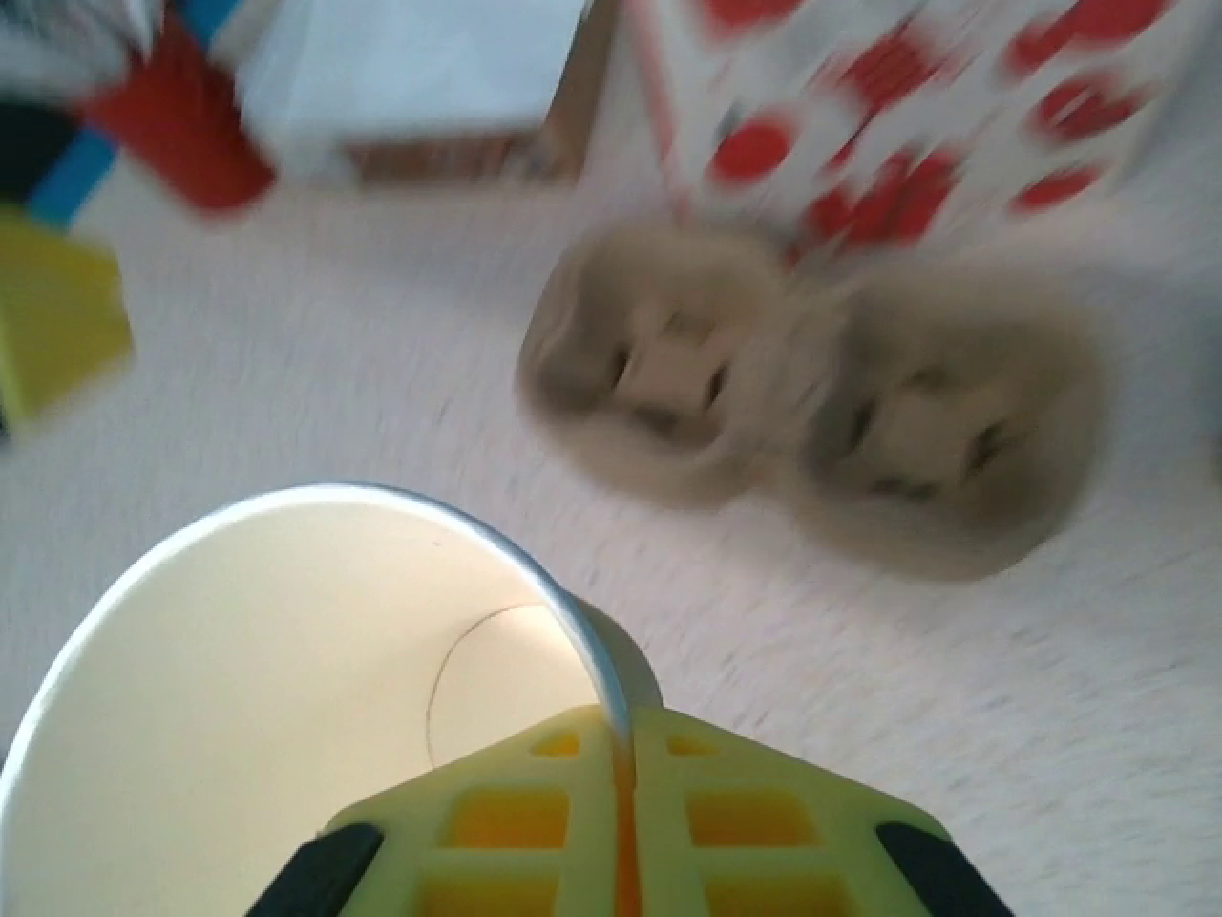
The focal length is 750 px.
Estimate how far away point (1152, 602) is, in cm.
31.4
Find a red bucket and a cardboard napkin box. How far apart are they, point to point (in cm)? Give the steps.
Red bucket: at (172, 115), depth: about 45.9 cm
Cardboard napkin box: at (363, 90), depth: about 49.8 cm
Difference across the image: about 11.1 cm
Depth difference = 49.8 - 45.9 = 3.9 cm
Total distance = sqrt(difference across the image^2 + depth difference^2) = sqrt(11.1^2 + 3.9^2) = 11.8 cm
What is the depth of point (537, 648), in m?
0.159
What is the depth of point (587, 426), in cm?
29.4
